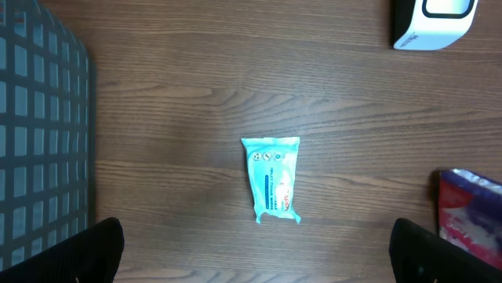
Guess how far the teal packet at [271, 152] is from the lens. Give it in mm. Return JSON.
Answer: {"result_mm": 377}
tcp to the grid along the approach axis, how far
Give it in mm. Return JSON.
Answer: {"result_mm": 179}
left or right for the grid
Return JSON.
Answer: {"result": "left"}
